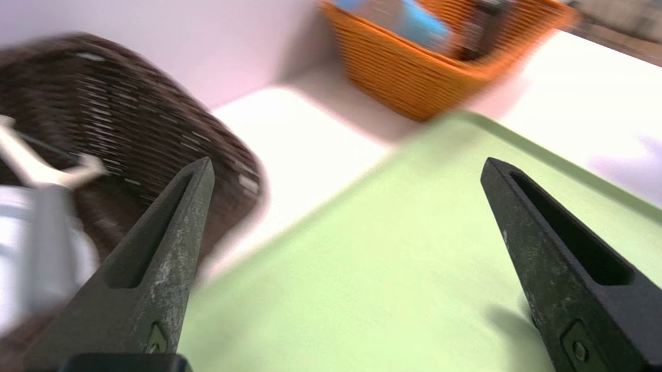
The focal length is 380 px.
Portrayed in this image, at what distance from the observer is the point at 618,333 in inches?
2.70

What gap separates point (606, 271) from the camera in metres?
0.083

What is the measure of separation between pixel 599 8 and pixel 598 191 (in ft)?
4.818

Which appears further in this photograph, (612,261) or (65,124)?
(65,124)

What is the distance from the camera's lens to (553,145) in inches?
16.38

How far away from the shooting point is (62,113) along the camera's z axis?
0.256 metres

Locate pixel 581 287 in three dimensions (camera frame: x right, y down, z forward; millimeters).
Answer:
(50, 20, 78)

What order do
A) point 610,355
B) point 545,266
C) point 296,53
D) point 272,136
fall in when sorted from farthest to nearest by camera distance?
point 296,53 > point 272,136 > point 545,266 > point 610,355

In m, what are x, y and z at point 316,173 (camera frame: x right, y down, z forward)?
(-0.014, -0.012, 0.342)

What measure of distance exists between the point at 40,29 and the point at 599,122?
0.554 m

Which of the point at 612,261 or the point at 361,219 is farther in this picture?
the point at 361,219

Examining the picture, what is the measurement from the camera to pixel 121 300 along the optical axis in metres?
0.069

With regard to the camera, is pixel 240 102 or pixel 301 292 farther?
pixel 240 102

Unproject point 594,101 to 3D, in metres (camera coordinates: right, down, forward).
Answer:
(0.335, -0.108, 0.496)

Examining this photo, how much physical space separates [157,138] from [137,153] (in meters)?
0.035

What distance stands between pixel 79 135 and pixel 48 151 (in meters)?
0.022

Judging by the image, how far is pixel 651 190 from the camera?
1.266 feet

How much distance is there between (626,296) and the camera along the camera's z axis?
0.244ft

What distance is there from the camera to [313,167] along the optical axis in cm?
34.5

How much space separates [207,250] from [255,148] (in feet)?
0.641

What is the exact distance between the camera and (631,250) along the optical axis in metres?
0.323

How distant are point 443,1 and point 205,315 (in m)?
0.537

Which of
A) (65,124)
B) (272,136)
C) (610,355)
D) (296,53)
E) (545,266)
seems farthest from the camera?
(296,53)
